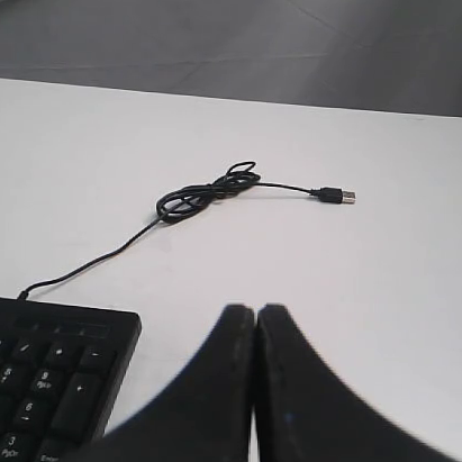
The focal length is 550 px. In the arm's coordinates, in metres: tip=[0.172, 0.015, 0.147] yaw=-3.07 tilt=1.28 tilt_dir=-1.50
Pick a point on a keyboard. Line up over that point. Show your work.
Keyboard: pixel (2, 383)
Spot straight below the gripper: below the image
Gap right in the image ≈ -0.121 m
Gap up in the image ≈ 0.105 m
Image right, in the arm's axes = (cos(yaw), sin(yaw)) = (cos(-3.07), sin(-3.07)) = (-0.997, -0.072)
Image up, in the arm's axes = (-sin(yaw), cos(yaw)) = (0.072, -0.997)
Move = gap right · image right + gap up · image up = -0.121 · (-0.997, -0.072) + 0.105 · (0.072, -0.997) = (0.128, -0.096) m
New position = tip + move = (0.172, 0.015) + (0.128, -0.096) = (0.300, -0.081) m
Distance to move = √(0.128² + (-0.096)²) = 0.160 m
Lined up to begin with (within 0.02 m)? 0.160 ≥ 0.02, so no
